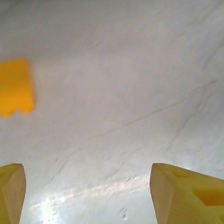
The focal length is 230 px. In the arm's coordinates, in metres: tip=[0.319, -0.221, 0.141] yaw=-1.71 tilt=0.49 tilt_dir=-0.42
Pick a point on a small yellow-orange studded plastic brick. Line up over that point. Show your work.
Small yellow-orange studded plastic brick: pixel (10, 87)
Going straight down, the gripper lands at: (68, 130)
Error right in the image ≈ -0.047 m
Error up in the image ≈ 0.039 m
Image right, in the arm's axes = (cos(yaw), sin(yaw)) = (cos(-1.71), sin(-1.71)) = (-0.139, -0.990)
Image up, in the arm's axes = (-sin(yaw), cos(yaw)) = (0.990, -0.139)
Move = error right × image right + error up × image up = -0.047 × (-0.139, -0.990) + 0.039 × (0.990, -0.139) = (0.045, 0.041) m
New position = tip + move = (0.319, -0.221) + (0.045, 0.041) = (0.364, -0.180) m
Distance to move = √(0.045² + 0.041²) = 0.061 m
Lined up before the move (within 0.02 m)? 0.061 ≥ 0.02, so no
